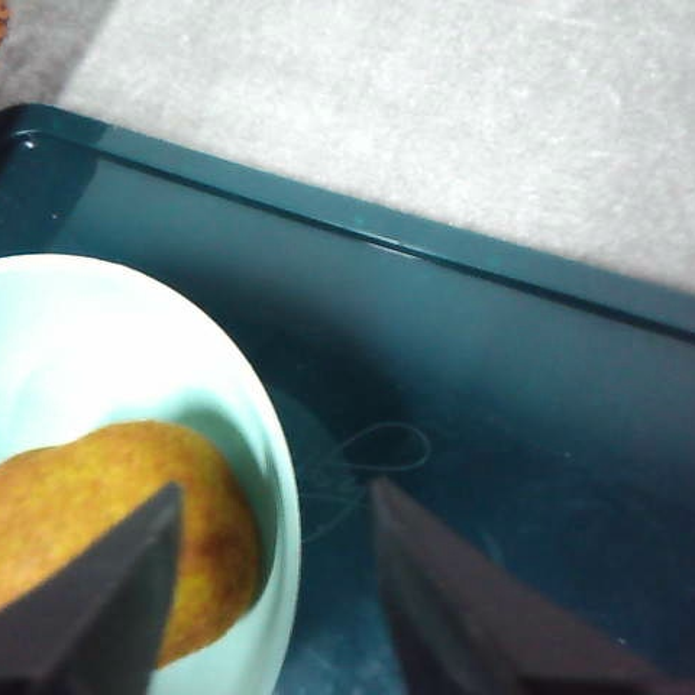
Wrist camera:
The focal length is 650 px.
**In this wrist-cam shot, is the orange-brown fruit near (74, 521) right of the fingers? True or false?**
false

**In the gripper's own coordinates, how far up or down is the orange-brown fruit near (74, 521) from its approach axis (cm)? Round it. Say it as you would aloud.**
one centimetre down

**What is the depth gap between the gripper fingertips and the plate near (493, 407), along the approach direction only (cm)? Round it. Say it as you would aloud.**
five centimetres

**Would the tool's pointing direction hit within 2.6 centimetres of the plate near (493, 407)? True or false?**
false

